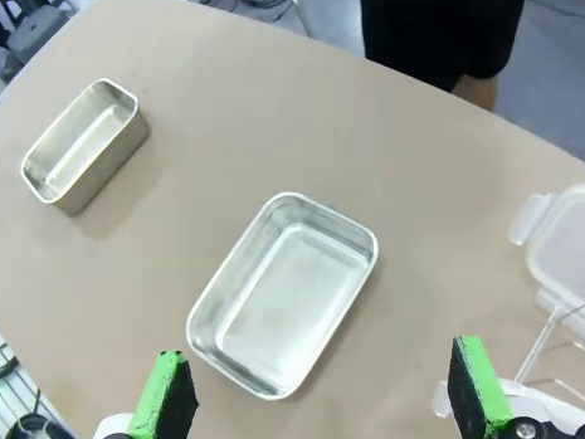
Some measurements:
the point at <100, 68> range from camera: 0.711 m
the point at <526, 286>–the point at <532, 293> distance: 0.010 m
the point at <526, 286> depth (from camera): 0.423 m
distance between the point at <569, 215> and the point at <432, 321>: 0.174 m
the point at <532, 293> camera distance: 0.418 m
